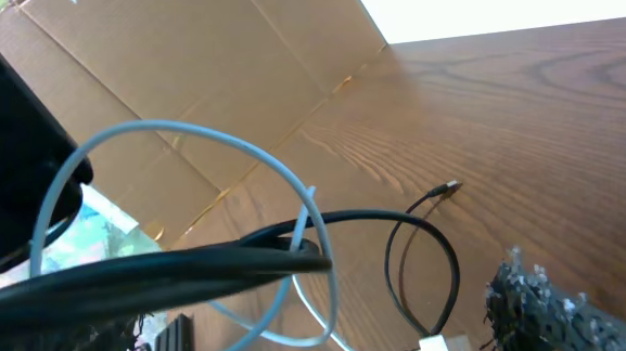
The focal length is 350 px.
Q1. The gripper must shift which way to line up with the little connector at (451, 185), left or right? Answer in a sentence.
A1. In this image, the little connector at (451, 185) sits on the gripper's right.

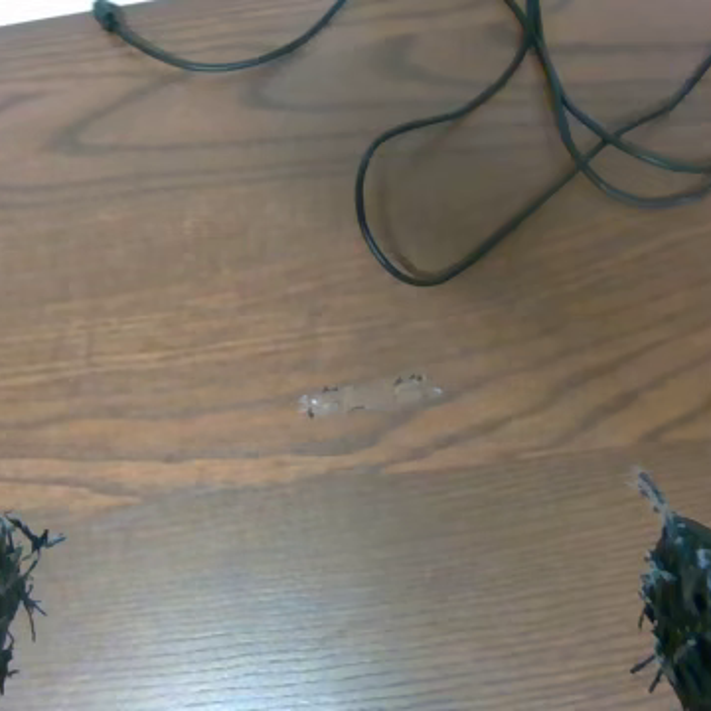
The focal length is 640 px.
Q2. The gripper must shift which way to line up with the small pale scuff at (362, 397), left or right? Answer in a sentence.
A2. In this image, the small pale scuff at (362, 397) sits on the gripper's right.

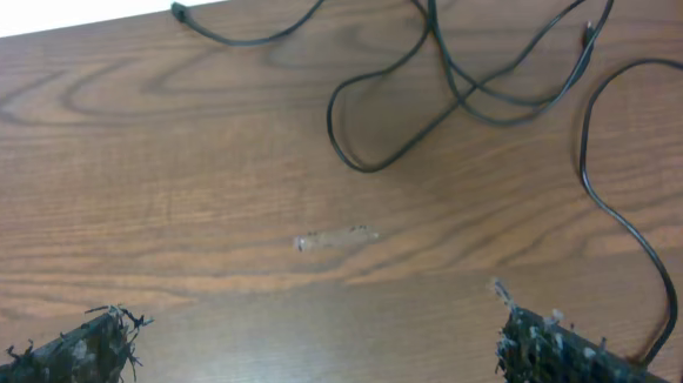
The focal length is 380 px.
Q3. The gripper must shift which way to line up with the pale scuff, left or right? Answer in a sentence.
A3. In this image, the pale scuff sits on the gripper's right.

